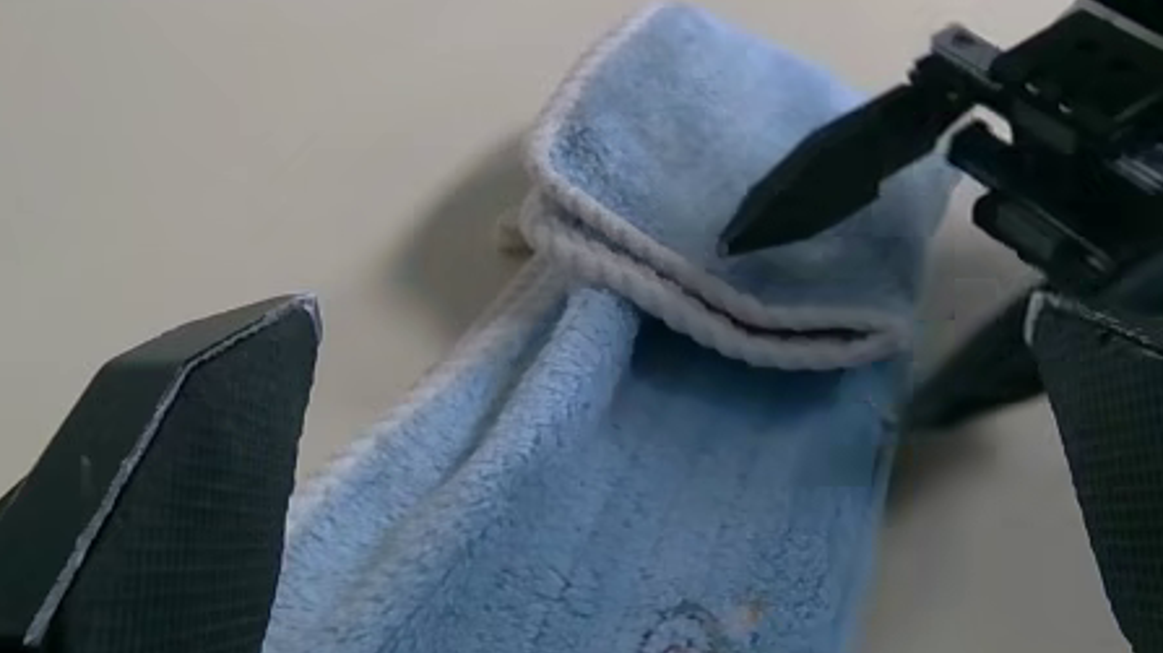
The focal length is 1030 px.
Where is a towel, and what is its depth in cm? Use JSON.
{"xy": [565, 620], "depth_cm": 18.2}
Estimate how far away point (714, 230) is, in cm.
27.3
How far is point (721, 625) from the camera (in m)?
0.188
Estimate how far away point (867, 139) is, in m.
0.269
